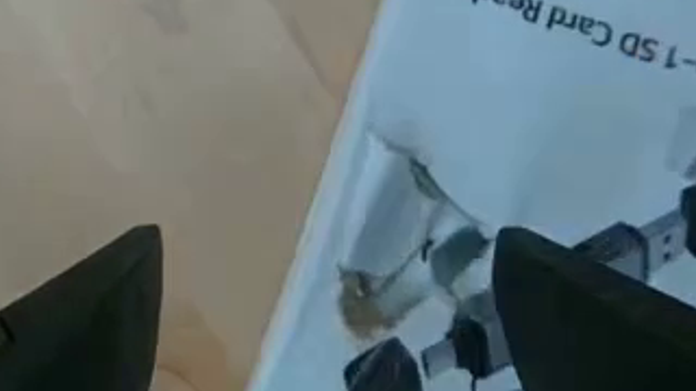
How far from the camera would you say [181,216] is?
140mm

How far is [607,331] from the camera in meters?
0.08

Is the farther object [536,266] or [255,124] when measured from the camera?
[255,124]

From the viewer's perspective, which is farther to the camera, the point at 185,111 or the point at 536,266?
the point at 185,111

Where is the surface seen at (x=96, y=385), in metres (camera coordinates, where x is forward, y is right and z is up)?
(0.075, -0.027, -0.020)

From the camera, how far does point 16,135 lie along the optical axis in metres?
0.14

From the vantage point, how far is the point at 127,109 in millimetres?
138

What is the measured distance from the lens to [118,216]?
0.455 ft

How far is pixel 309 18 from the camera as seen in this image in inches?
5.58

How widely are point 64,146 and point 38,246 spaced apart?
0.068ft

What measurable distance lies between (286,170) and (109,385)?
7.1 cm

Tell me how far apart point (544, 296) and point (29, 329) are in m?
0.06

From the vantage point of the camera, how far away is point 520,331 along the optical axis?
0.334 ft

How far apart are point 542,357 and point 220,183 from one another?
72mm

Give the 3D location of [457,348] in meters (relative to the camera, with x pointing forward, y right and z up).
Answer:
(0.136, 0.020, -0.028)

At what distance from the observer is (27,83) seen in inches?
5.32

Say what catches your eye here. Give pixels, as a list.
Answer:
- white packet (588, 216)
